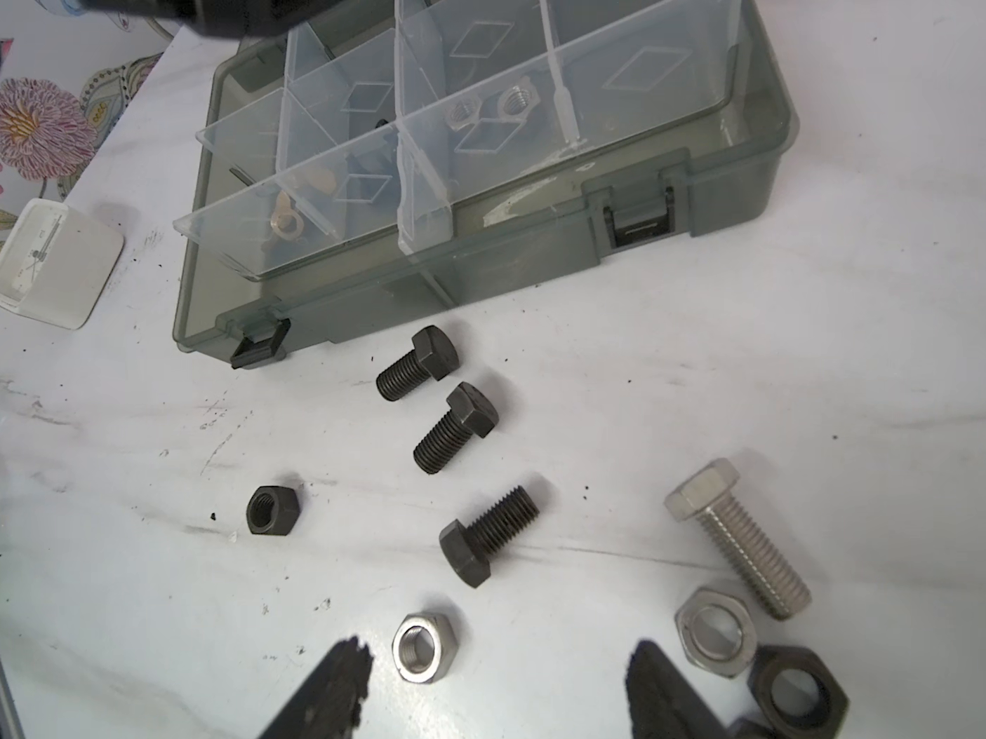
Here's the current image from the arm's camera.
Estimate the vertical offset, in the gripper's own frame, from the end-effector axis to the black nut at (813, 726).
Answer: down 6 centimetres
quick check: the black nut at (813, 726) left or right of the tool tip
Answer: right
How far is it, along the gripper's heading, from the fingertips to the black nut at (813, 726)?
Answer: 2 centimetres
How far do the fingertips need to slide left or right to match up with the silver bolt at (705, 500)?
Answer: right 7 centimetres
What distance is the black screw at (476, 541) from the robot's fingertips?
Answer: 10 centimetres
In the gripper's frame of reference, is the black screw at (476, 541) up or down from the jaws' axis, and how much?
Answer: down 5 centimetres
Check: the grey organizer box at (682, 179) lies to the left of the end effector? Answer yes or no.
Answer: no
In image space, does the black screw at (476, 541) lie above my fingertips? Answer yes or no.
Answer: yes
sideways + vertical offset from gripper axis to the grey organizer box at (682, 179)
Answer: right 7 centimetres and up 8 centimetres
